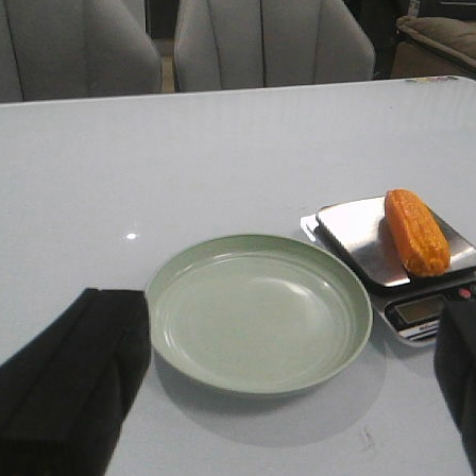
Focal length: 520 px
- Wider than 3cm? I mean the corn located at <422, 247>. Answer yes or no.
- Yes
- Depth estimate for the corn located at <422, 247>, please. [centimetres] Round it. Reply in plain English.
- Depth: 47cm.
